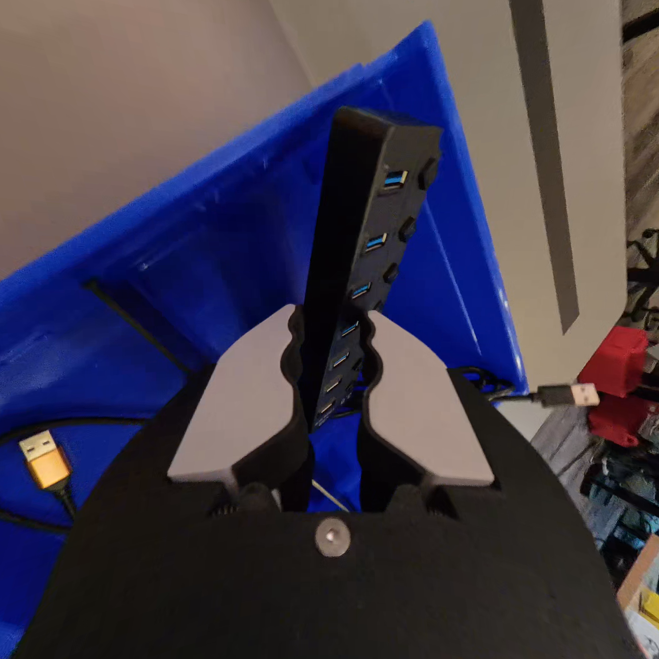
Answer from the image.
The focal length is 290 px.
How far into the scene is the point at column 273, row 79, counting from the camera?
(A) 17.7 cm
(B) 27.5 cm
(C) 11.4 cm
(A)
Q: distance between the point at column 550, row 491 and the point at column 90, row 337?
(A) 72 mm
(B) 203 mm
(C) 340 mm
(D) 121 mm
(B)
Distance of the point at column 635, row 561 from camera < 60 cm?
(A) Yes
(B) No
(B)
